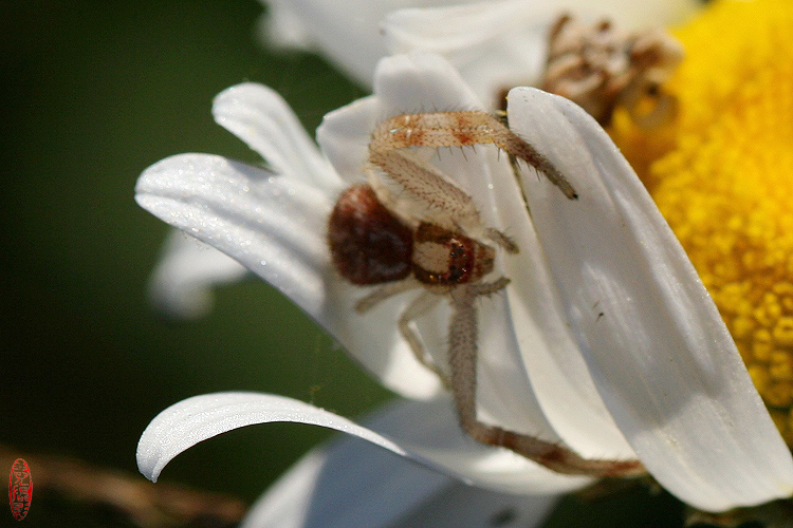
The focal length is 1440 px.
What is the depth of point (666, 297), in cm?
3.9
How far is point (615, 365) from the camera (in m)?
0.04
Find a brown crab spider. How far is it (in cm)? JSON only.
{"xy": [442, 258], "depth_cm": 4.7}
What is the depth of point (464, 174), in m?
0.04
